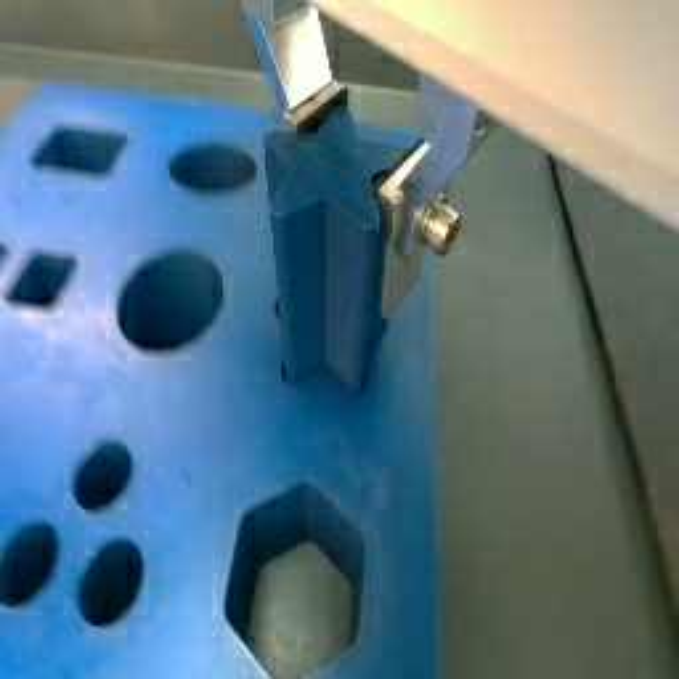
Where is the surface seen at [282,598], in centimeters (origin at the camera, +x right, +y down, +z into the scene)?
(-2.0, 7.9, 16.7)

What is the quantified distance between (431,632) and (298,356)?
77mm

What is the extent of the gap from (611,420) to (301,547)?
16.8 centimetres

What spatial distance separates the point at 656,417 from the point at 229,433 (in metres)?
0.199

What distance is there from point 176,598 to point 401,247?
0.332 feet

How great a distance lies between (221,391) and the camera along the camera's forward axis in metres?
0.153

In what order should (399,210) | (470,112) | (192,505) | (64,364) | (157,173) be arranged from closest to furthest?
1. (470,112)
2. (399,210)
3. (192,505)
4. (64,364)
5. (157,173)

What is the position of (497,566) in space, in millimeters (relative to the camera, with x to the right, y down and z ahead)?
(72, 74, 179)

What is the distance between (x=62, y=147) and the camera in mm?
228

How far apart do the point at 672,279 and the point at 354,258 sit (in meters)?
0.197

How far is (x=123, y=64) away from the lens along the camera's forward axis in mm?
354

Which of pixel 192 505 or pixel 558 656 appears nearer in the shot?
pixel 192 505

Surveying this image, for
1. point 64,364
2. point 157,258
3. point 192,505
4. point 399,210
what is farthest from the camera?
point 157,258

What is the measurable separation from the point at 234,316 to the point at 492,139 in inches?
9.99

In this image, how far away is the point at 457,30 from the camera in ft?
0.235

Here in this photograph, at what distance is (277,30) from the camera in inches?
4.76

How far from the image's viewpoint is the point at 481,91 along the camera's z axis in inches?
2.84

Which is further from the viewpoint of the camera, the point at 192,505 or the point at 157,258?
the point at 157,258

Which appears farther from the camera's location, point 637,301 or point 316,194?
point 637,301

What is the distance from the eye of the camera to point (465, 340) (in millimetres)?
234

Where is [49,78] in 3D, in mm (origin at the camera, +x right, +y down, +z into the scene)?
(-235, -163, 341)

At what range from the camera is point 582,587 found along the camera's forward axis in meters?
0.176

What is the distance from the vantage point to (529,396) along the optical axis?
219mm
